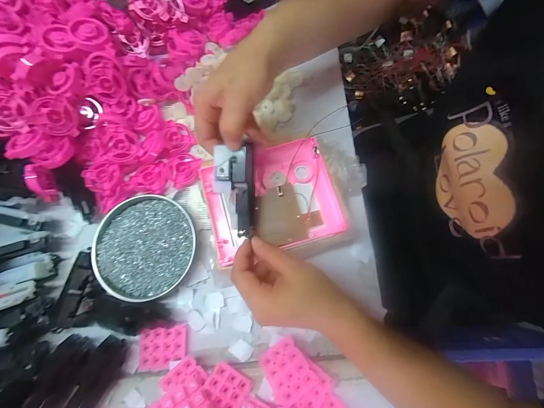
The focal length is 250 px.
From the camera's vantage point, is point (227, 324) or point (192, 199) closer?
point (227, 324)

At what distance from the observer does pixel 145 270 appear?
0.334 metres

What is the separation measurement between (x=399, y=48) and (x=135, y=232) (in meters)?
0.753

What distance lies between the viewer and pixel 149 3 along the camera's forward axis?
0.365 meters

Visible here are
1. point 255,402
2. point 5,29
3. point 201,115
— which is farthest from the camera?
point 5,29

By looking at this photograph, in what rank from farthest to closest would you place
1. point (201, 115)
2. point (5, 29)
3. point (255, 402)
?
point (5, 29)
point (255, 402)
point (201, 115)

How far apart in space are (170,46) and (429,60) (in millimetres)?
612

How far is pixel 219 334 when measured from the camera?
32.9 cm

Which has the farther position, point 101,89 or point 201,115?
point 101,89

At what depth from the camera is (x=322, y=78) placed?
40.8 cm

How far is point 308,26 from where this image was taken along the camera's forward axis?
10.59 inches

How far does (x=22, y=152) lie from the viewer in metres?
0.327

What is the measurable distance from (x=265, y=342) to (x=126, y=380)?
0.586 feet

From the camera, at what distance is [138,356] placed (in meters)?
0.328

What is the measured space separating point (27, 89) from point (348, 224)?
0.478 metres

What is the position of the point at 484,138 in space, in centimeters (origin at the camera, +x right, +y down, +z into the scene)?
(18.2, -5.6, 21.5)

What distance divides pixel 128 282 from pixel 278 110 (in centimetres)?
32.5

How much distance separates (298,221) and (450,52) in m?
0.697

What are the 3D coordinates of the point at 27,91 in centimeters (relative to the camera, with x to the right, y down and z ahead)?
(-33.7, -15.5, 34.6)

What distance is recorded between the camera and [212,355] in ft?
1.065

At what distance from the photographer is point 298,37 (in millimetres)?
271

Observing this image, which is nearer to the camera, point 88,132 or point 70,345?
point 70,345

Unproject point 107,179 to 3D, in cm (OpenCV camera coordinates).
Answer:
(-23.4, -3.5, 35.5)
